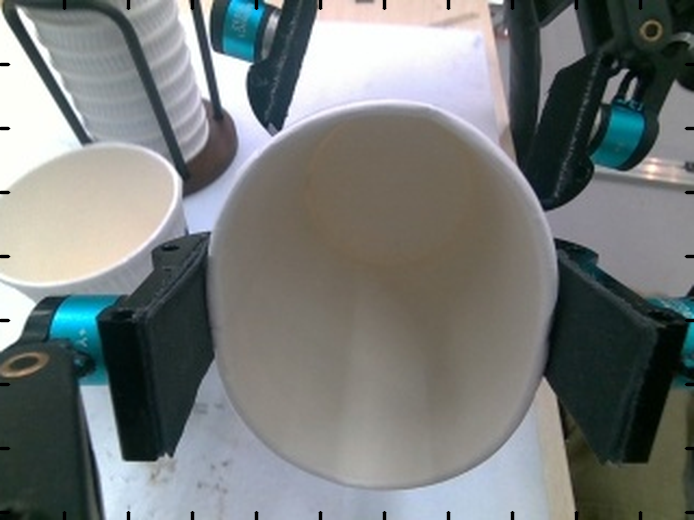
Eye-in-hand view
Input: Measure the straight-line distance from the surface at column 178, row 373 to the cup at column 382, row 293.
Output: Looks like 3.0 inches.
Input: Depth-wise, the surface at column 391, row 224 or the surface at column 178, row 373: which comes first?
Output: The surface at column 178, row 373 sits closer.
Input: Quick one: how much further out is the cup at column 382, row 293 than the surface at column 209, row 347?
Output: Approximately 2.1 inches.
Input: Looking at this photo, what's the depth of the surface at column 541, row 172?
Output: Close to 5.3 inches.
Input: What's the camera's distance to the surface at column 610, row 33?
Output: Around 4.8 inches.
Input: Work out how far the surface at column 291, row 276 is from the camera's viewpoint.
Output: Roughly 4.9 inches from the viewpoint.
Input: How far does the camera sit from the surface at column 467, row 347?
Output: Around 4.2 inches.
